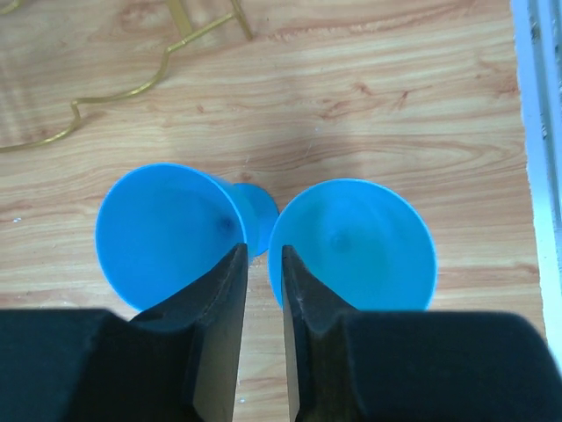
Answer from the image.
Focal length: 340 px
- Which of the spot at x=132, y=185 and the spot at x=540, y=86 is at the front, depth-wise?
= spot at x=132, y=185
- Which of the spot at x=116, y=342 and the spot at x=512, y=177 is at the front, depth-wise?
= spot at x=116, y=342
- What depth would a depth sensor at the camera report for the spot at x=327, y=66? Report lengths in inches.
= 13.0
